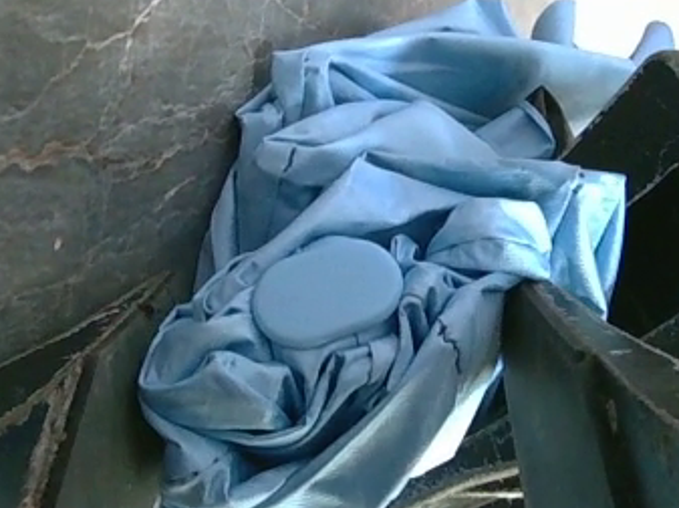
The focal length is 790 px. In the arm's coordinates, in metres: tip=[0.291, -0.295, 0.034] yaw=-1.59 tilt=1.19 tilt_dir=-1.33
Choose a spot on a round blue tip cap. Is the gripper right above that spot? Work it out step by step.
Round blue tip cap: at (327, 293)
Spot straight below the gripper: (215, 259)
Gap right in the image ≈ -0.019 m (measured in the arm's xy plane; from this camera angle, the point appears right of the landing spot)
Gap up in the image ≈ 0.019 m (measured in the arm's xy plane; from this camera angle, the point appears below the landing spot)
Image right, in the arm's axes = (cos(yaw), sin(yaw)) = (cos(-1.59), sin(-1.59)) = (-0.019, -1.000)
Image up, in the arm's axes = (-sin(yaw), cos(yaw)) = (1.000, -0.019)
Move = gap right × image right + gap up × image up = -0.019 × (-0.019, -1.000) + 0.019 × (1.000, -0.019) = (0.019, 0.019) m
New position = tip + move = (0.291, -0.295) + (0.019, 0.019) = (0.310, -0.276) m
Distance to move = √(0.019² + 0.019²) = 0.027 m
Lined up (within 0.02 m)? 0.027 ≥ 0.02, so no
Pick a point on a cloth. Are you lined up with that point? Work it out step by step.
Cloth: at (399, 138)
Spot straight below the gripper: (215, 259)
Gap right in the image ≈ 0.019 m
Gap up in the image ≈ 0.025 m
Image right, in the arm's axes = (cos(yaw), sin(yaw)) = (cos(-1.59), sin(-1.59)) = (-0.019, -1.000)
Image up, in the arm's axes = (-sin(yaw), cos(yaw)) = (1.000, -0.019)
Move = gap right × image right + gap up × image up = 0.019 × (-0.019, -1.000) + 0.025 × (1.000, -0.019) = (0.025, -0.019) m
New position = tip + move = (0.291, -0.295) + (0.025, -0.019) = (0.316, -0.314) m
Distance to move = √(0.025² + (-0.019)²) = 0.031 m
Lined up (within 0.02 m)? 0.031 ≥ 0.02, so no
